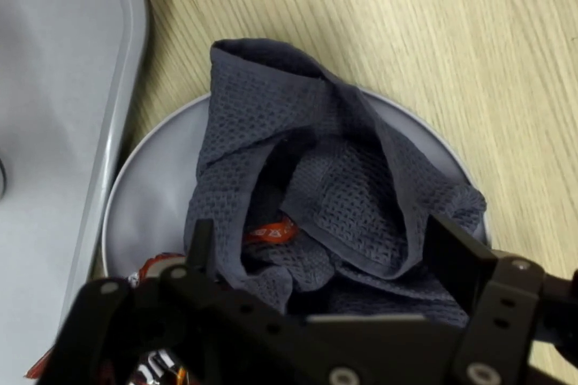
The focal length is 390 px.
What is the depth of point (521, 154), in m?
0.247
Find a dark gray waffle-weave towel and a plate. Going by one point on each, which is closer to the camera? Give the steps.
Dark gray waffle-weave towel: at (305, 159), depth ≈ 23.5 cm
Plate: at (153, 187), depth ≈ 27.4 cm
Comparison: 23.5 < 27.4
Answer: dark gray waffle-weave towel
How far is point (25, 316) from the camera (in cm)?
32.8
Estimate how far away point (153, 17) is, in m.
0.244
